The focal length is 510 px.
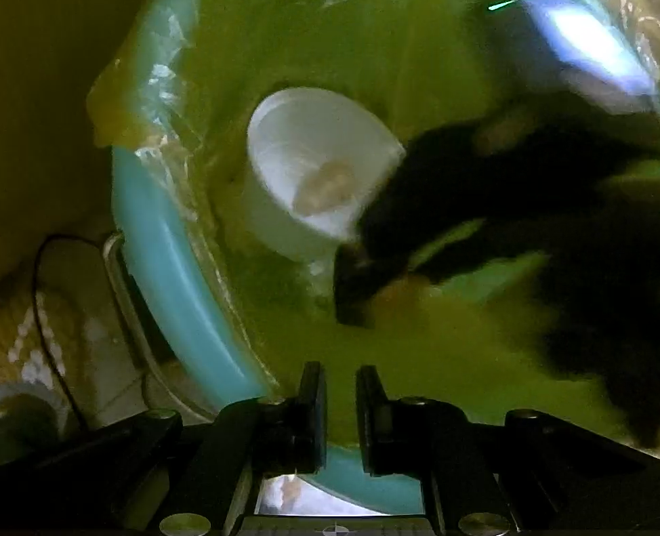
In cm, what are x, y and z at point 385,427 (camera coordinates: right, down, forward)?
(1.1, 3.3, 10.1)

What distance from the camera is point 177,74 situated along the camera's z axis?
0.521 feet

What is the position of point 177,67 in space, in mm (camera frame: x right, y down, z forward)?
(-52, -68, 159)

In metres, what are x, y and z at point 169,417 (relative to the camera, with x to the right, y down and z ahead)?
(-0.030, 0.028, 0.090)

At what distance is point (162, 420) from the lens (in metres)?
0.09

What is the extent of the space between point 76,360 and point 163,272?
37.4cm

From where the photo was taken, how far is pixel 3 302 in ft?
1.43

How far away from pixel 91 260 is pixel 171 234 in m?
0.37

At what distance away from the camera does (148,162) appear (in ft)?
0.47

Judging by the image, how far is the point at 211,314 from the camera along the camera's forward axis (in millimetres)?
142

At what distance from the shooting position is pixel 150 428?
84 millimetres

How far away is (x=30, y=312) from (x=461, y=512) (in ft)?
1.61

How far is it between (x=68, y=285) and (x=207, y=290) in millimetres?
382

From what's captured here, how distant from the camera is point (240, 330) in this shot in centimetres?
14.6

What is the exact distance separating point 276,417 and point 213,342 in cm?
4.8

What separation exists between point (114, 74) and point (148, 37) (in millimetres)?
17

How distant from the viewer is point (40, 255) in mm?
450

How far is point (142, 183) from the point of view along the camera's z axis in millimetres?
143
